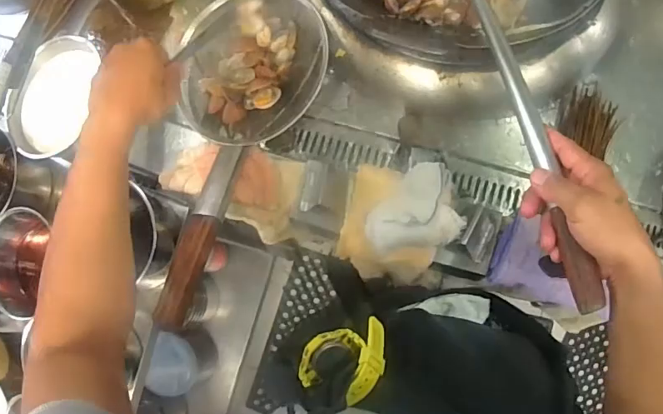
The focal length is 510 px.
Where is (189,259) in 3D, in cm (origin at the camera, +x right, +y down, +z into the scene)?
(-15.5, 6.0, 54.3)

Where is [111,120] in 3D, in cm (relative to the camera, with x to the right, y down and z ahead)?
(-18.8, -6.9, 40.2)

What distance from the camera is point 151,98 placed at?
0.429 m

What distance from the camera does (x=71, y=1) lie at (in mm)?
799

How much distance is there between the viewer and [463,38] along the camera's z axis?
0.548 metres

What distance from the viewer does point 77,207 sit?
385mm

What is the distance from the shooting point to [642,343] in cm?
34.8

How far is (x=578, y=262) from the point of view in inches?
15.84

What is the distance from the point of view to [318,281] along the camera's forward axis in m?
1.429

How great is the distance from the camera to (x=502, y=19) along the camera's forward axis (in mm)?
531

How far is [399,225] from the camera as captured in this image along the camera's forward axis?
559 millimetres
